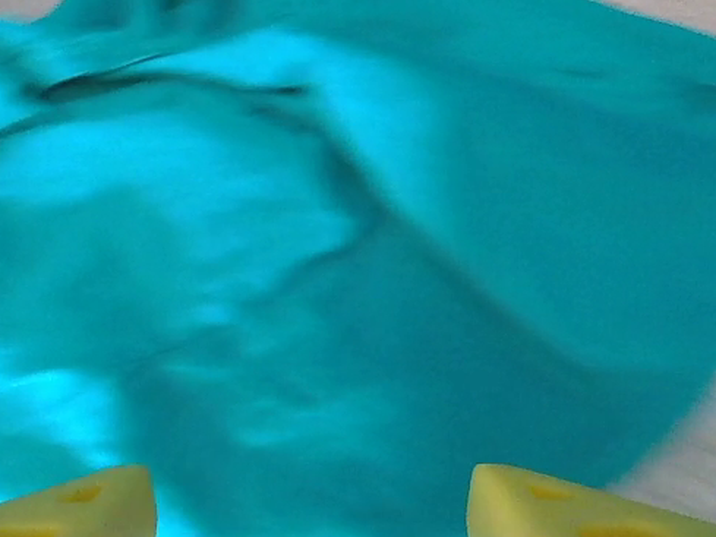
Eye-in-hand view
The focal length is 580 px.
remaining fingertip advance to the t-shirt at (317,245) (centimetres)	13.6
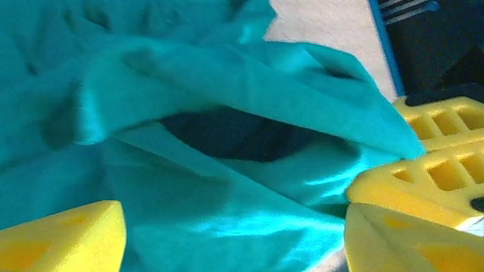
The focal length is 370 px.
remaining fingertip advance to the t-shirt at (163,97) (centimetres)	4.3
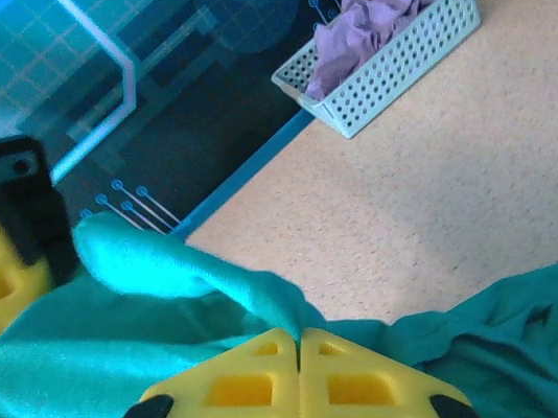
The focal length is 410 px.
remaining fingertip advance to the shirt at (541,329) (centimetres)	14.9
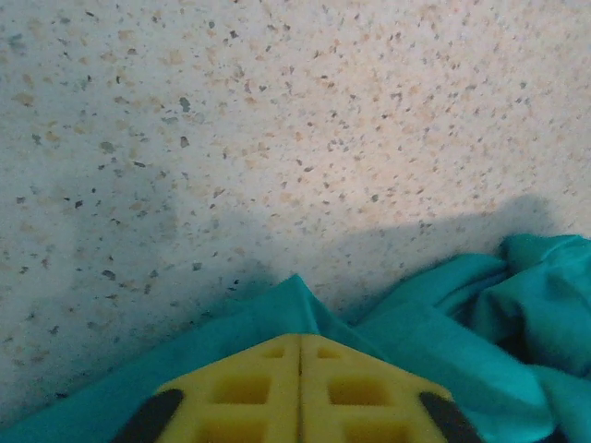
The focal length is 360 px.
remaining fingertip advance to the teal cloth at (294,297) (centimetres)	1.5
